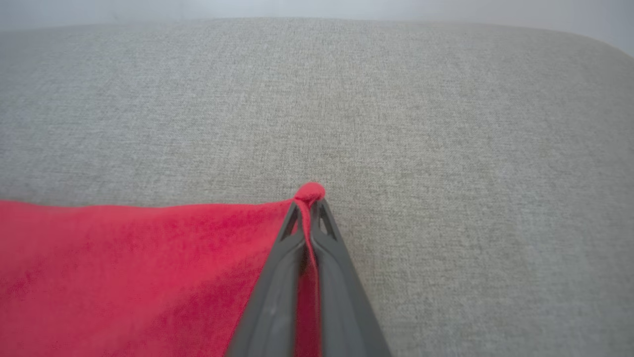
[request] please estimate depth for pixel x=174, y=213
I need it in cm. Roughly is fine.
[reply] roughly 10 centimetres
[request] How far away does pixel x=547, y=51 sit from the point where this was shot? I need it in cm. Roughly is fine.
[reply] roughly 17 centimetres
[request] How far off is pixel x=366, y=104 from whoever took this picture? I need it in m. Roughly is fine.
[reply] roughly 0.14 metres
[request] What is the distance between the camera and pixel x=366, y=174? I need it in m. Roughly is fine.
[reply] roughly 0.12 metres
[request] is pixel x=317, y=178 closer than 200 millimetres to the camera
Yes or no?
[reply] yes
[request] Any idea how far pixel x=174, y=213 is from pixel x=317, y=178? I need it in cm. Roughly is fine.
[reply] roughly 6 centimetres
